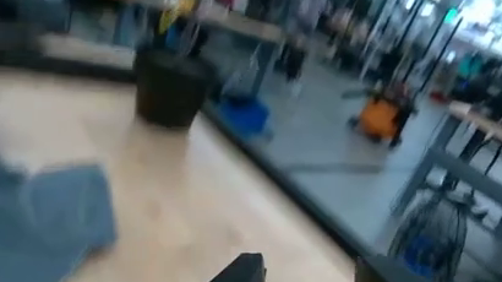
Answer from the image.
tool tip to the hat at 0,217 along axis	13cm
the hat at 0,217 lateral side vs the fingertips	left
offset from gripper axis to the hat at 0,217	18cm left, then 4cm down
